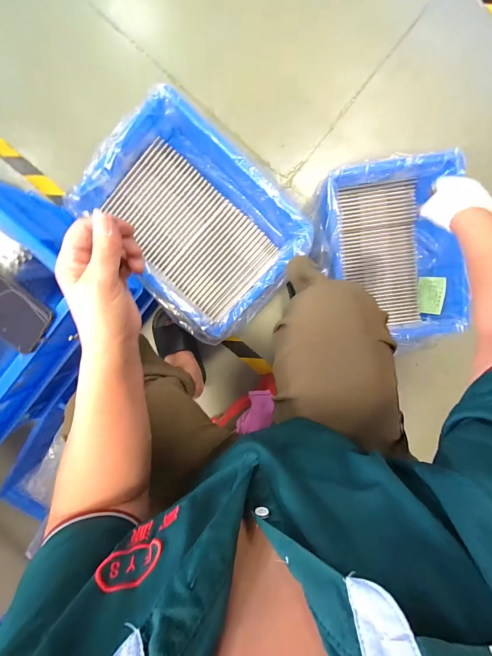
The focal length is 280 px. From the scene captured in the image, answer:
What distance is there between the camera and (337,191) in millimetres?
639

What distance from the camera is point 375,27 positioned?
0.719 m

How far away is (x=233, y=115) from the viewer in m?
0.808

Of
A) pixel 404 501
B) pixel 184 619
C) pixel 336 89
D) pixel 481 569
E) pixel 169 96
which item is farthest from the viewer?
pixel 336 89

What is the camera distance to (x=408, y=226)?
0.713 meters

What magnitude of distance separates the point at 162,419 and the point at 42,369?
271 mm

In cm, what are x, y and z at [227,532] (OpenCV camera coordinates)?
(-1.2, 13.8, 18.7)

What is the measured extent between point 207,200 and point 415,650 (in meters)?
0.648

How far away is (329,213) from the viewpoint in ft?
2.077

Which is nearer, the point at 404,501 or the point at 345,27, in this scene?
the point at 404,501

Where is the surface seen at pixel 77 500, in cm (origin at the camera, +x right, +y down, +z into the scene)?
(-17.0, 17.5, 28.3)

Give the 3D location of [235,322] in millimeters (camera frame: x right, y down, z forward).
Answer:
(-21, -12, 579)

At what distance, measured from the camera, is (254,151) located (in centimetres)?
72.3

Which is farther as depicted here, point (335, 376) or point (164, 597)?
point (335, 376)

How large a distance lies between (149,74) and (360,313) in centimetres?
124.2

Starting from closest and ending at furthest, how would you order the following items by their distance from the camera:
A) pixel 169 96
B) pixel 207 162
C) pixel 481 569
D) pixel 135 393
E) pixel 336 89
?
pixel 481 569
pixel 135 393
pixel 169 96
pixel 207 162
pixel 336 89

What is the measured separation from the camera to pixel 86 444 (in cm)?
28.0

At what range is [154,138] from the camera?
0.604m

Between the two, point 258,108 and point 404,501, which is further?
point 258,108

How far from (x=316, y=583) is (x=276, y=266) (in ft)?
1.601

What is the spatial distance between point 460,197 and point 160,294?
549 mm

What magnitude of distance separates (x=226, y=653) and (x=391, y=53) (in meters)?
1.042

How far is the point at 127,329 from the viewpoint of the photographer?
27.0 centimetres
